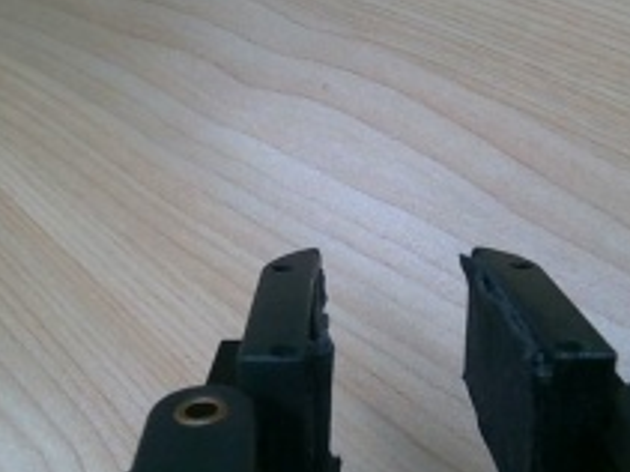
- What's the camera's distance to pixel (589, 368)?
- I'd say 68mm.
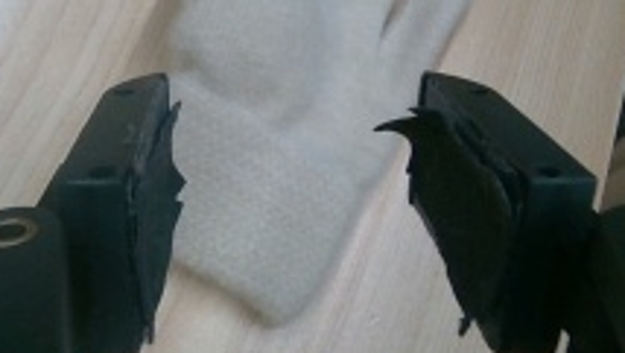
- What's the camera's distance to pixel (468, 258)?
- I'd say 94mm.
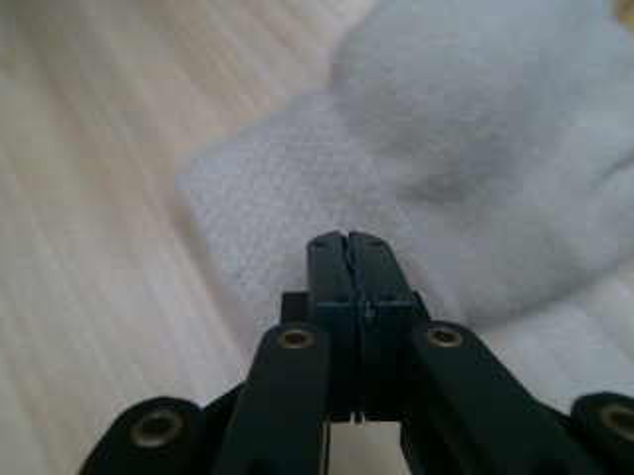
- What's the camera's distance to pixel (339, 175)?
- I'd say 114mm.
